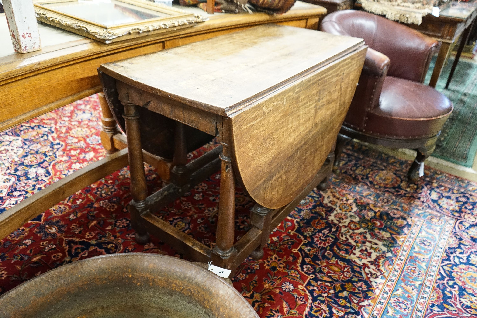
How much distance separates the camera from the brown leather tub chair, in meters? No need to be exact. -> 2.6 m
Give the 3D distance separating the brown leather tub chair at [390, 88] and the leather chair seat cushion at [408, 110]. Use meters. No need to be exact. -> 0.2 m
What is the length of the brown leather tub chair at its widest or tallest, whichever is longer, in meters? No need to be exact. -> 0.9 m
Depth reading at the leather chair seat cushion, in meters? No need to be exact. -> 2.4 m
